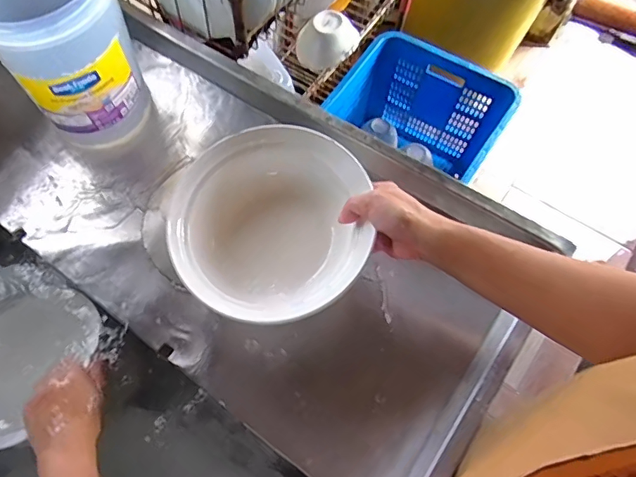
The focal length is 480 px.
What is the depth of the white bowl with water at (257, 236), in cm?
55.0
